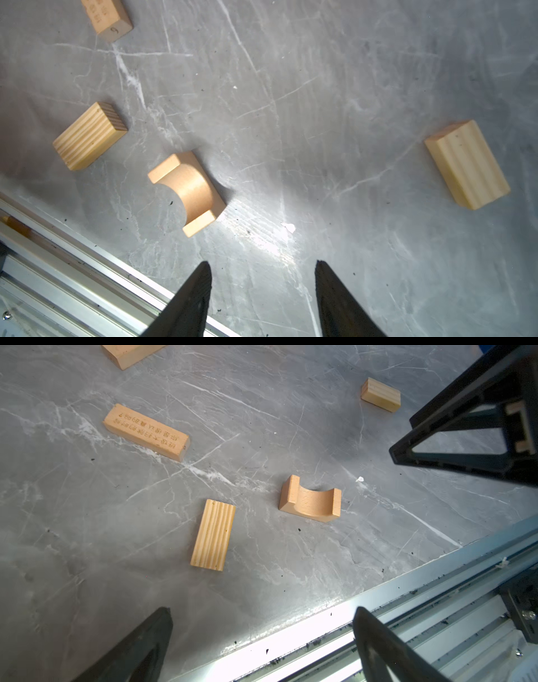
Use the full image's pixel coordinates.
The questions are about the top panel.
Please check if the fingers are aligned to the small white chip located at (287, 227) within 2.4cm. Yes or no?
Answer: no
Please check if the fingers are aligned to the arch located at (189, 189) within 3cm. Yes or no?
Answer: no
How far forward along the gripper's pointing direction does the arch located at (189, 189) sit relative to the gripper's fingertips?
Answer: 7.8cm
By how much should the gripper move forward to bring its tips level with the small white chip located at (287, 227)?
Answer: 7.0cm
